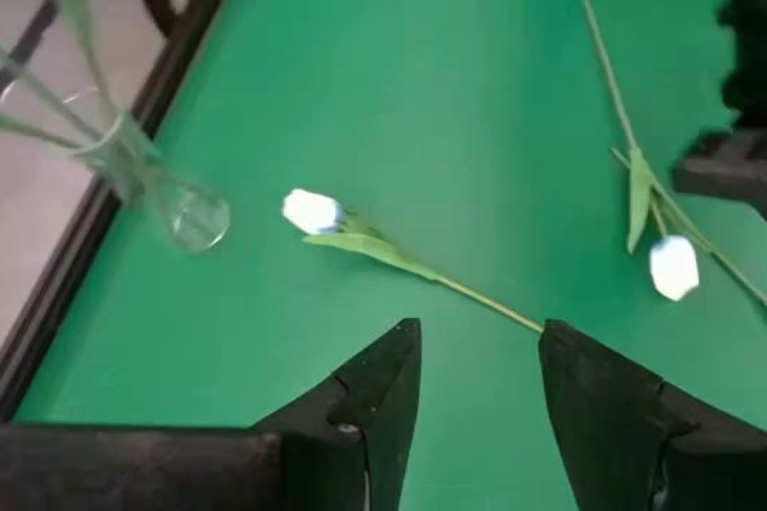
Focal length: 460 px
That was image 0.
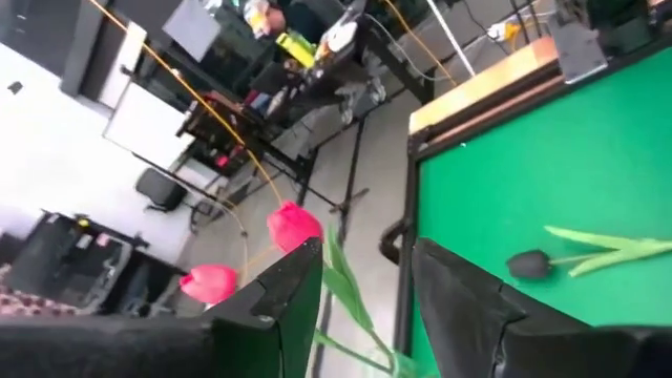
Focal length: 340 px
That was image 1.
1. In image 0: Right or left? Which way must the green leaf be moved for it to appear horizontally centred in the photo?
left
